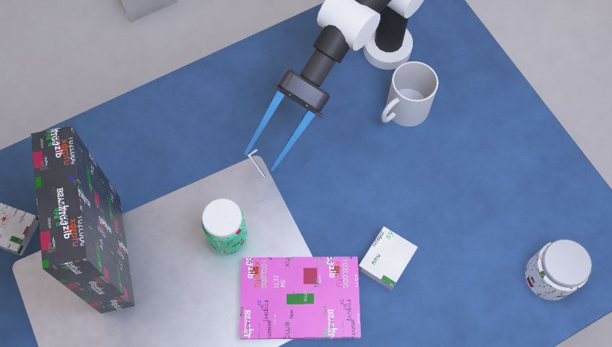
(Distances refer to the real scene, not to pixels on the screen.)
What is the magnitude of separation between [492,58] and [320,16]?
0.43 m

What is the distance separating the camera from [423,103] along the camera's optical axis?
126.5 cm

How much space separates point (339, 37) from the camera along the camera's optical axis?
45.79 inches

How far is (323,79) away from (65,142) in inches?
17.23

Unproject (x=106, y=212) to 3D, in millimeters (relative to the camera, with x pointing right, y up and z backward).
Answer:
(-324, -64, -1130)

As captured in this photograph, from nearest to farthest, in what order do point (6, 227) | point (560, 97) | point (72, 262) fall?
point (72, 262)
point (6, 227)
point (560, 97)

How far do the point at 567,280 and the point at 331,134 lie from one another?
0.50 metres

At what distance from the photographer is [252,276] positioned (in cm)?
121.3

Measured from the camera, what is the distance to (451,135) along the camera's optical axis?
4.393 ft

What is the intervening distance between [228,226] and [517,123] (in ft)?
1.98

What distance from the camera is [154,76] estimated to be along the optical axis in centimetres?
223.0

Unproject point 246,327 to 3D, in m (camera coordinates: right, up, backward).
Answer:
(-0.101, -0.261, -1.179)

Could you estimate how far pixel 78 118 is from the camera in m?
1.35

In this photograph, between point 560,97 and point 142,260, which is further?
point 560,97

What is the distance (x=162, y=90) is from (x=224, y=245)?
37.2 cm

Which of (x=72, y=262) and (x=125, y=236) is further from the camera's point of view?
(x=125, y=236)

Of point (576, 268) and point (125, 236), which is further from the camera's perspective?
point (125, 236)

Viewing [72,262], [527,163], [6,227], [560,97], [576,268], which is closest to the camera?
[72,262]

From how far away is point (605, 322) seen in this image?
193.3 centimetres

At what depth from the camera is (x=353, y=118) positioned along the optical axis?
1352 millimetres

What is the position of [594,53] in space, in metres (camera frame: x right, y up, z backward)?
(0.943, 0.391, -2.274)

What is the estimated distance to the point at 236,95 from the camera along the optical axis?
4.498 ft

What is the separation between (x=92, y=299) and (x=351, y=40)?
59.6cm
